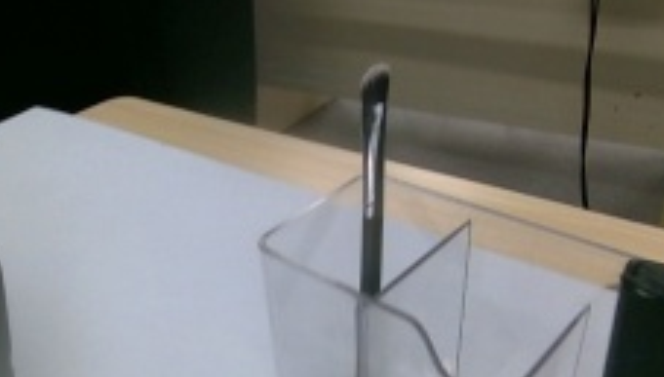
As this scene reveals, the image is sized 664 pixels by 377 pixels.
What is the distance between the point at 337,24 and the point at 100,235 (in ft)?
4.417

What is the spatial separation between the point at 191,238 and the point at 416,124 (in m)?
1.716

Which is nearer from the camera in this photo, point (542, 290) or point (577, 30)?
point (542, 290)

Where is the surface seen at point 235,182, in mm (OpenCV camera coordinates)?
(-69, -4, 448)

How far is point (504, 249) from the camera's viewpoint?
21.1 cm

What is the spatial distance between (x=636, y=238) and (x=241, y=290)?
0.242m

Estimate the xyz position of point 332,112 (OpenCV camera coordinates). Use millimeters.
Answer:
(-7, -253, 2187)

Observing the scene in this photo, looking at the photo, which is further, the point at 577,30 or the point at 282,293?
the point at 577,30

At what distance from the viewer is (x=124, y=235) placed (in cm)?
39.3

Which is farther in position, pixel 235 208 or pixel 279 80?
pixel 279 80

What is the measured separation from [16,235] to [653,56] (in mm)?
1269

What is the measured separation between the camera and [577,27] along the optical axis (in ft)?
4.481

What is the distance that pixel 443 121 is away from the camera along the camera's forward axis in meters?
2.030

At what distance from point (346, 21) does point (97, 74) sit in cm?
70.7

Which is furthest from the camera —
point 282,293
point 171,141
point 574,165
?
point 574,165

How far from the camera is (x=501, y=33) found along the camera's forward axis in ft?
4.753

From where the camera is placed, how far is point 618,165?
1.705m

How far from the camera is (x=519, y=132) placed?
6.262 ft

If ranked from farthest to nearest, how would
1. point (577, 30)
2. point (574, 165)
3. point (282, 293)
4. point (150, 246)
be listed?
point (574, 165) > point (577, 30) > point (150, 246) > point (282, 293)

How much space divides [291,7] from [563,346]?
1.617 m

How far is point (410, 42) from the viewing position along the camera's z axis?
157.1 cm

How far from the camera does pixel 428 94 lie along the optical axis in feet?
5.276

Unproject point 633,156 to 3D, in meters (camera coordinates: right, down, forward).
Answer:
(0.745, -0.076, 1.705)
